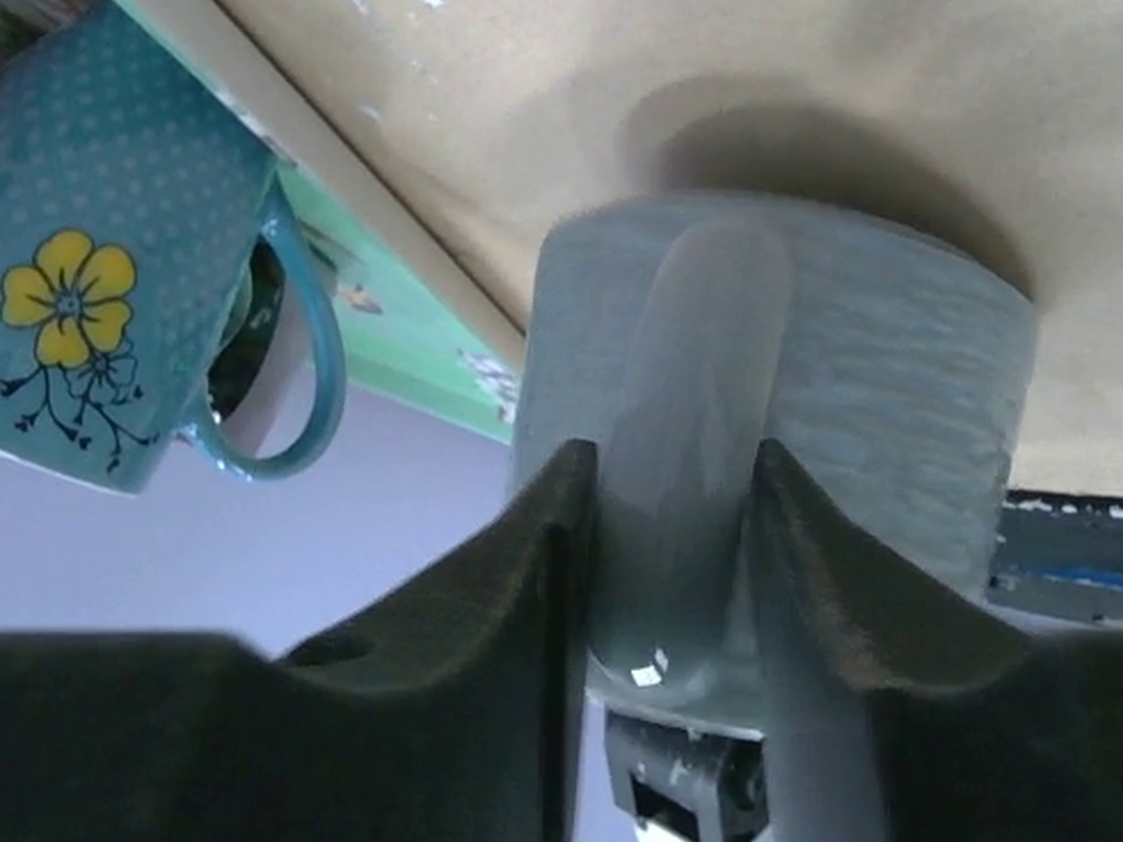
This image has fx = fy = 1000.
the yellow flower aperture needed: 0.9 inches.
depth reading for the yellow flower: 8.2 inches.
